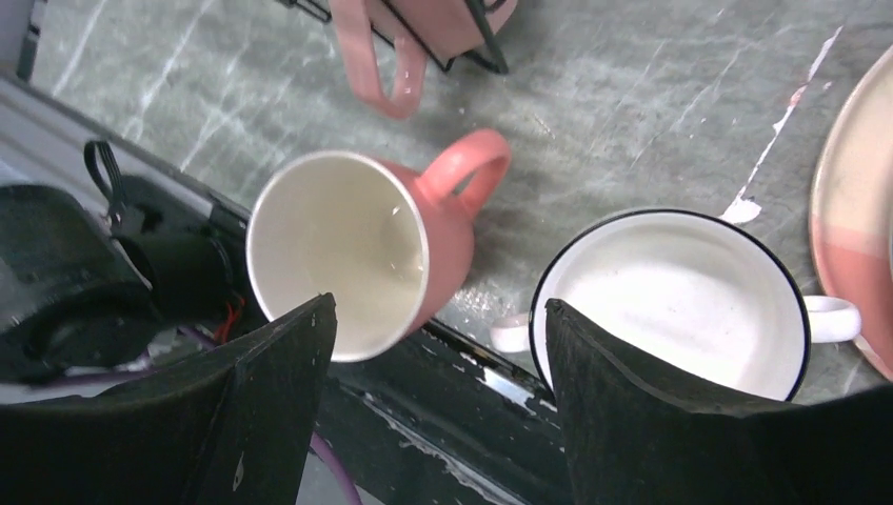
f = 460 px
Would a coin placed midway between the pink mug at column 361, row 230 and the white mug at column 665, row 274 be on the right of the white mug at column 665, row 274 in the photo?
no
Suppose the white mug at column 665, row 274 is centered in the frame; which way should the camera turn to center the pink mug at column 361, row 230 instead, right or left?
left
